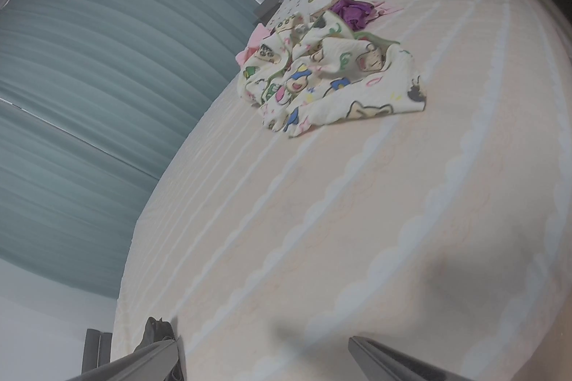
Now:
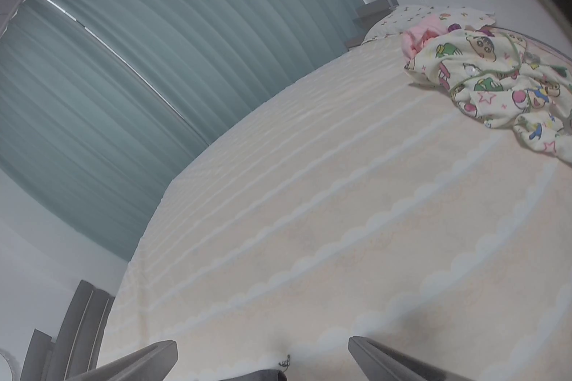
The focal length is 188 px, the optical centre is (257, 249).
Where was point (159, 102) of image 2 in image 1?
[106, 156]
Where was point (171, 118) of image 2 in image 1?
[120, 166]
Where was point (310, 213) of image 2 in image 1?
[180, 241]
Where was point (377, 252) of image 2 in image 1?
[194, 258]
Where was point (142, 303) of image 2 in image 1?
[127, 323]
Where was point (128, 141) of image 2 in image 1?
[90, 196]
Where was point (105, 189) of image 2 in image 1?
[84, 243]
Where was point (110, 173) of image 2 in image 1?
[84, 228]
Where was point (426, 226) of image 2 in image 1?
[210, 237]
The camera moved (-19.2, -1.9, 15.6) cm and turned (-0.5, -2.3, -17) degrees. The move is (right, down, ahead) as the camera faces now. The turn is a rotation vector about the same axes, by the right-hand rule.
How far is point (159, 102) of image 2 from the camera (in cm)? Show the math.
Same point in image 1: (106, 156)
Lens distortion: too large to triangulate
Depth by eye ≈ 103.6 cm
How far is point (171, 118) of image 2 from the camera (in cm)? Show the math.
Same point in image 1: (120, 166)
Lens distortion: too large to triangulate
Depth by eye ≈ 113.7 cm
